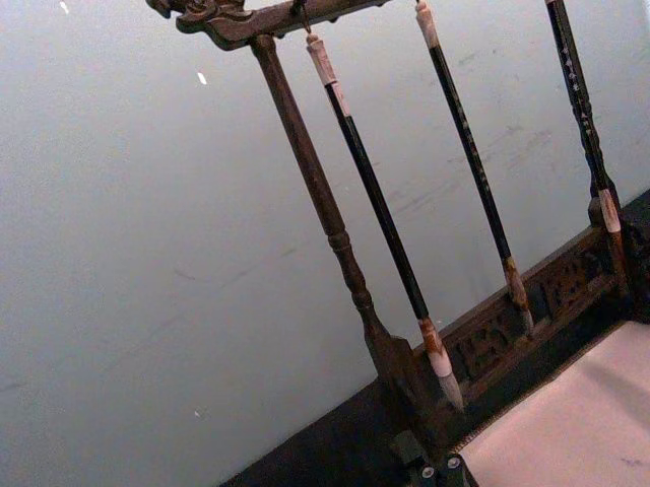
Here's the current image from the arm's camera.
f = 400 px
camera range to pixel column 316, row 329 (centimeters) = 42.2
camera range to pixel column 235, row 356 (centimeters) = 39.7
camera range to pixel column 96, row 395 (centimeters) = 36.1
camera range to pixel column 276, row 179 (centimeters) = 37.7
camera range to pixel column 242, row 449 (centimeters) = 41.8
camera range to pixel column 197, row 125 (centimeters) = 34.4
